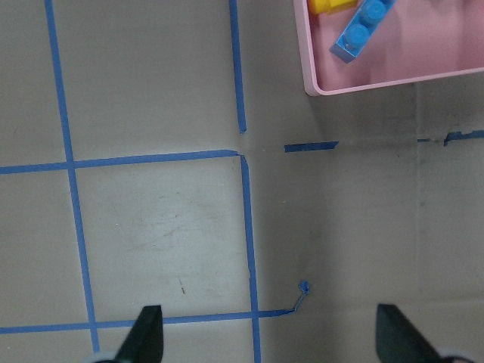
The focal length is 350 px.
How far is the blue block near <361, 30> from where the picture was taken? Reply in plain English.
The blue block near <361, 30> sits about 40 centimeters away.
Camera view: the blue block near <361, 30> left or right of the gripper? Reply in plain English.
Easy: right.
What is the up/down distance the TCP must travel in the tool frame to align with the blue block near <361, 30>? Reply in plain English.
Moving 20 centimeters up aligns it.
